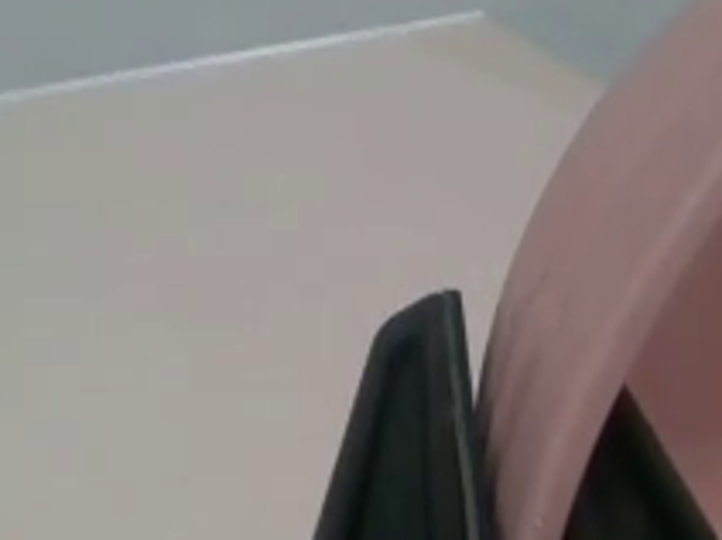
Measure how far the surface at column 131, row 217 and the surface at column 340, row 182 are from each other. Measure in inches. A rough figure will do. Approximately 6 inches
The surface at column 131, row 217 is how far from the camera? Measure in inches. A rough figure will do. Approximately 27 inches
What's the depth to the surface at column 207, row 237? Measure in inches. A rough figure will do. Approximately 27 inches
More than 6 inches between the camera and the surface at column 569, row 442? Write 1 for yes and 0 for no. 0
Tell me the distance from the camera to the surface at column 388, row 418. Measure in inches. A rough figure will do. Approximately 4 inches
How far does the camera sit from the surface at column 340, row 182? Measure in inches. A rough figure will do. Approximately 30 inches
